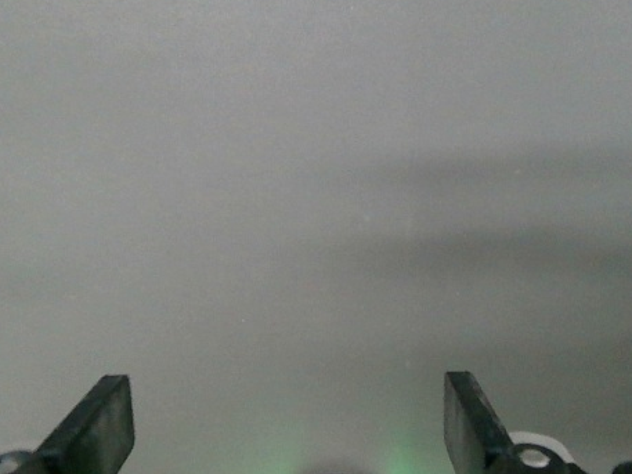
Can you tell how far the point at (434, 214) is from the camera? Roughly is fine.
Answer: Close to 56 centimetres.
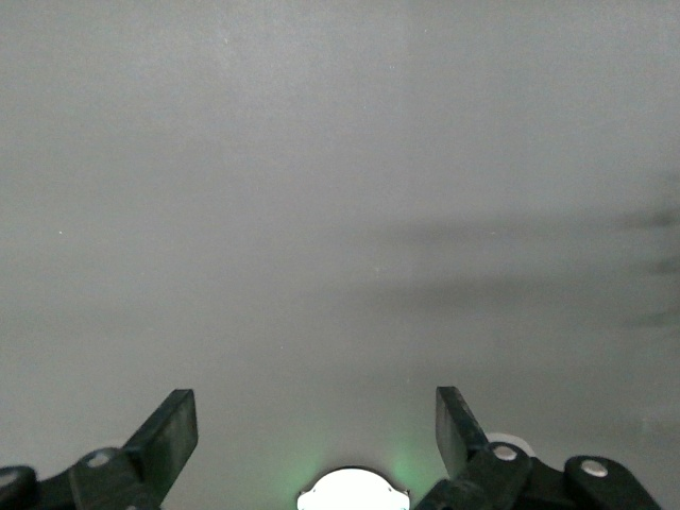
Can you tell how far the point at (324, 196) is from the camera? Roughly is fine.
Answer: Close to 53 centimetres.
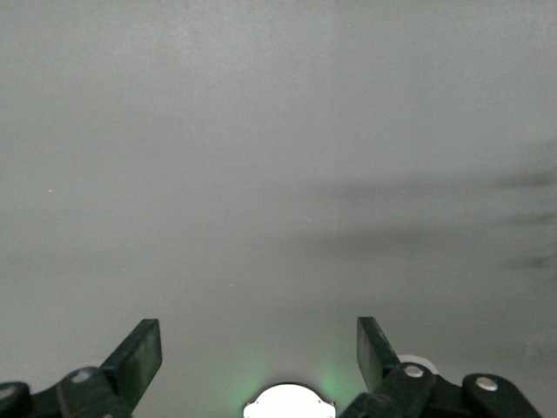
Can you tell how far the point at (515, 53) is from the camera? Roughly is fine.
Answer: Close to 47 centimetres.
